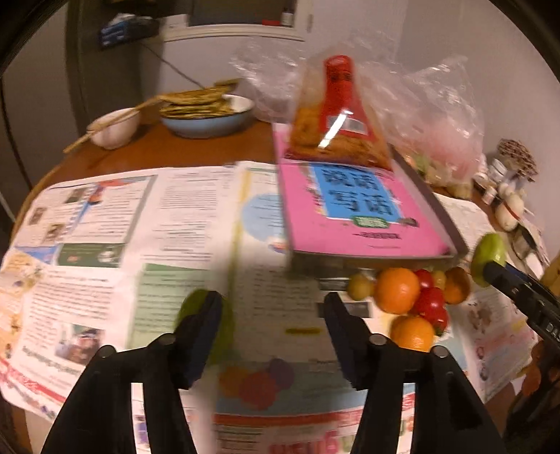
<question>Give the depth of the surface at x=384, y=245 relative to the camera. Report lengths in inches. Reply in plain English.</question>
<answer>The camera sees the surface at x=384, y=245 at a depth of 8.7 inches.</answer>
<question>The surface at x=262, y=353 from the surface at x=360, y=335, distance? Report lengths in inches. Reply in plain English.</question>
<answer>The distance separating the surface at x=262, y=353 and the surface at x=360, y=335 is roughly 3.7 inches.</answer>
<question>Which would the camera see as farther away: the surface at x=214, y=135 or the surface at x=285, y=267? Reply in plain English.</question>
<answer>Of the surface at x=214, y=135 and the surface at x=285, y=267, the one with the larger depth is the surface at x=214, y=135.</answer>
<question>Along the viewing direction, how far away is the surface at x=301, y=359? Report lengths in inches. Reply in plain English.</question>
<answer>In camera coordinates, the surface at x=301, y=359 has a depth of 5.6 inches.</answer>
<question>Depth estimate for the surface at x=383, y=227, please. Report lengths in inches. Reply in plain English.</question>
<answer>The estimated depth of the surface at x=383, y=227 from the camera is 9.5 inches.</answer>
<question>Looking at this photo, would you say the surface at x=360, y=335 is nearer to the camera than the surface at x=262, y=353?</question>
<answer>yes</answer>
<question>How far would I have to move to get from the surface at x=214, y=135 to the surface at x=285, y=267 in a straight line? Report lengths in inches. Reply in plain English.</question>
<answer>The distance separating the surface at x=214, y=135 and the surface at x=285, y=267 is roughly 11.1 inches.</answer>
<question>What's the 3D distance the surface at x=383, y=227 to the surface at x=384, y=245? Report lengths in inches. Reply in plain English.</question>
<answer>The distance separating the surface at x=383, y=227 and the surface at x=384, y=245 is roughly 1.1 inches.</answer>
